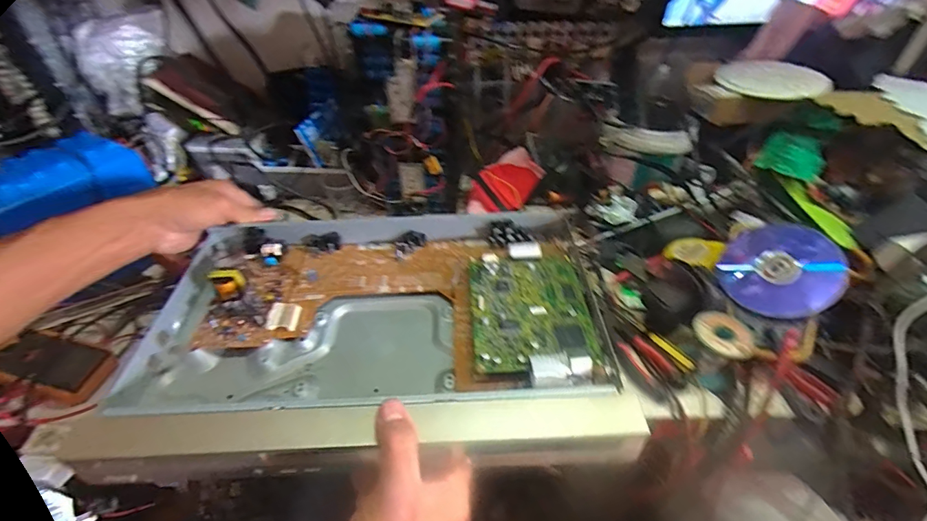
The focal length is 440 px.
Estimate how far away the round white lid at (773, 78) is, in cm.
66.3
